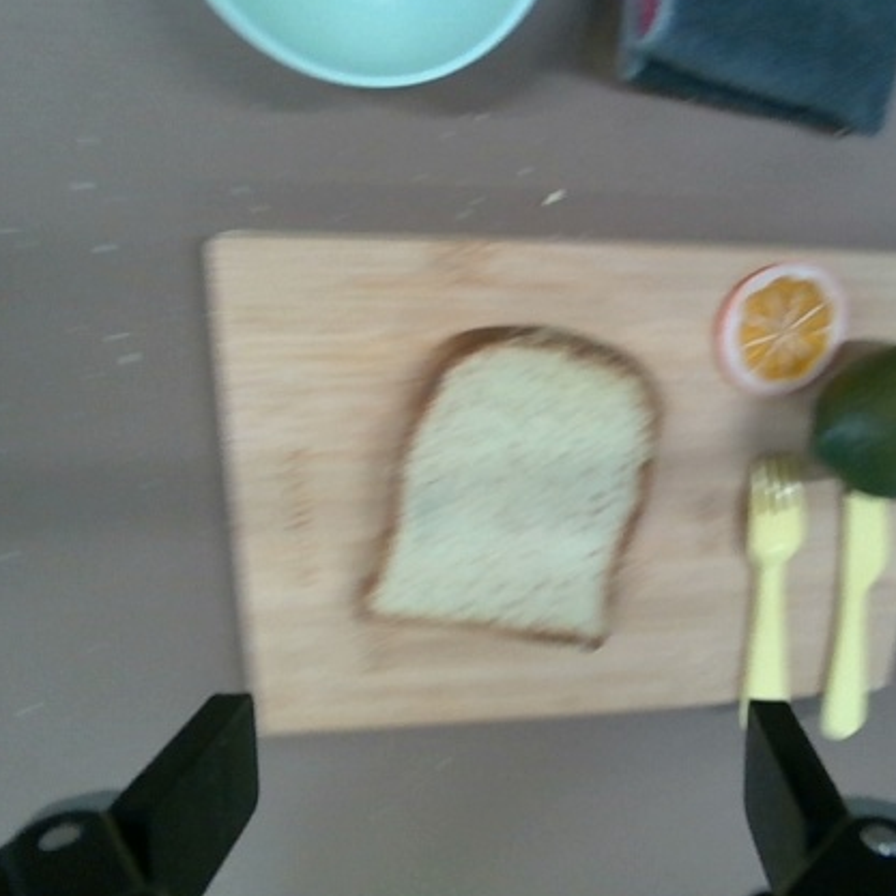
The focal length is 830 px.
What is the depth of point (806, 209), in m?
0.36
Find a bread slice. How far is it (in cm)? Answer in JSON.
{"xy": [527, 456], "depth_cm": 36.5}
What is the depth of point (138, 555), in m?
0.37
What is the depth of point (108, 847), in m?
0.10
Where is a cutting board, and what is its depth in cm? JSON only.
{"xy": [327, 325], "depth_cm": 33.0}
